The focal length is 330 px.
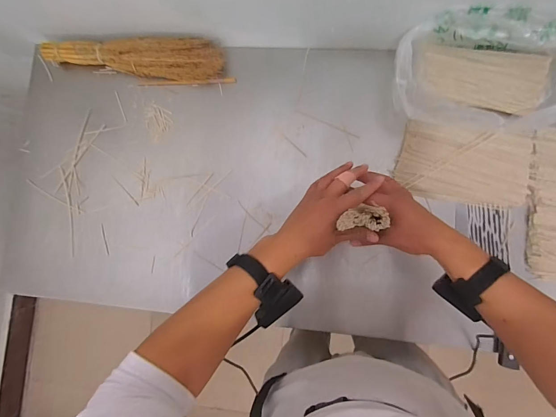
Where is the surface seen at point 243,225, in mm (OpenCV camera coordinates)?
(-74, 36, 712)

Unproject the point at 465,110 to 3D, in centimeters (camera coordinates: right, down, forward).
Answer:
(33.6, -17.6, 56.6)

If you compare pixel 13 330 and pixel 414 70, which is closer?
pixel 414 70

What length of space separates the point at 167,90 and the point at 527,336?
2.525 feet

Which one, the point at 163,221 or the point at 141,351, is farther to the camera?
the point at 163,221

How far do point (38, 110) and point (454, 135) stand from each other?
3.152ft

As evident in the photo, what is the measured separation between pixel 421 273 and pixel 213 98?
64.4cm

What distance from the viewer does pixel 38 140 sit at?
0.794 metres

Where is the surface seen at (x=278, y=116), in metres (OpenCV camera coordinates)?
(0.001, -0.204, 0.716)

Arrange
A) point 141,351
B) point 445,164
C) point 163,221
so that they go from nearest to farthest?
1. point 141,351
2. point 445,164
3. point 163,221

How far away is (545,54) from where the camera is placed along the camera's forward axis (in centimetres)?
58.3

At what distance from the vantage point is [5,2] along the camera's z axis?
85.8 centimetres

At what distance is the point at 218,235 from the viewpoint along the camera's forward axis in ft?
2.342

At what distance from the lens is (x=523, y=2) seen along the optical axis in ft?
1.694

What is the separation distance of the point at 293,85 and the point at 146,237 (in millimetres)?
470

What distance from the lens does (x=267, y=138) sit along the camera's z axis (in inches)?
28.25

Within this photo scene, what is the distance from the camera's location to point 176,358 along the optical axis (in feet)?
1.134

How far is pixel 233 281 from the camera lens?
0.402 m

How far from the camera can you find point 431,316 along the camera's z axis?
30.56 inches

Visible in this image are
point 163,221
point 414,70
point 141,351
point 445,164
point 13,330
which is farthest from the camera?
point 13,330

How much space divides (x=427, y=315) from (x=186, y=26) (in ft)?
2.806

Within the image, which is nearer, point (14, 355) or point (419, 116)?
point (419, 116)

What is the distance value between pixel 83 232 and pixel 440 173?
2.576ft
